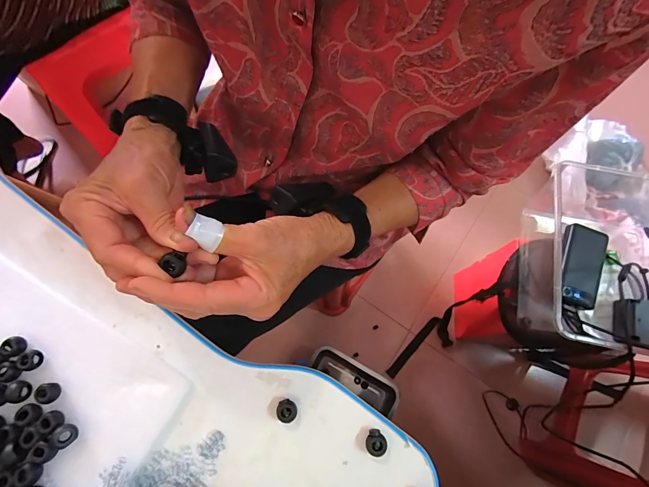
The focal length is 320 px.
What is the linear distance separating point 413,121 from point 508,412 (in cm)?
83.3

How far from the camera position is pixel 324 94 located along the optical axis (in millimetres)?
314

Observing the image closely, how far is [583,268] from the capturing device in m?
0.620

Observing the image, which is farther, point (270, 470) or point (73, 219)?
point (270, 470)

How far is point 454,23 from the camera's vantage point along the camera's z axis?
186 millimetres

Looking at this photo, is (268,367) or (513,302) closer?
(268,367)

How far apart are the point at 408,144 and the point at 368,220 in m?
0.074

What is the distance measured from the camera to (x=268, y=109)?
323 millimetres

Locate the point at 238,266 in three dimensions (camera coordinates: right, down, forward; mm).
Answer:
(-72, 19, 270)

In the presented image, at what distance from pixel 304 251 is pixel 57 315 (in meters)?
0.263

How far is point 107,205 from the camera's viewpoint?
0.225 metres

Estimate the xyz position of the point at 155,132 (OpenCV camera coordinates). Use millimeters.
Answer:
(-139, -91, 265)

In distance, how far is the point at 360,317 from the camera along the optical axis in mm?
956

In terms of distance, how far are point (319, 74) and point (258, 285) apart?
0.198m

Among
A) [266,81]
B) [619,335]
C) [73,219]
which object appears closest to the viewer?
[73,219]

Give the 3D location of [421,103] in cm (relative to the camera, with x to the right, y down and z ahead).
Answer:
(6.9, -9.9, 23.0)

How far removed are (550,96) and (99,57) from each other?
97.3 cm

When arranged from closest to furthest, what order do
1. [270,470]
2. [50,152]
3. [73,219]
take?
[73,219]
[270,470]
[50,152]

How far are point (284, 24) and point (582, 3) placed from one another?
0.198m

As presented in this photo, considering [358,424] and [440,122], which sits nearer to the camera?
[440,122]

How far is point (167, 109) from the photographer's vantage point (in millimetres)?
294

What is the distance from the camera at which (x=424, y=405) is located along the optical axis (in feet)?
2.911

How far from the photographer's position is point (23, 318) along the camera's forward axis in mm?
313
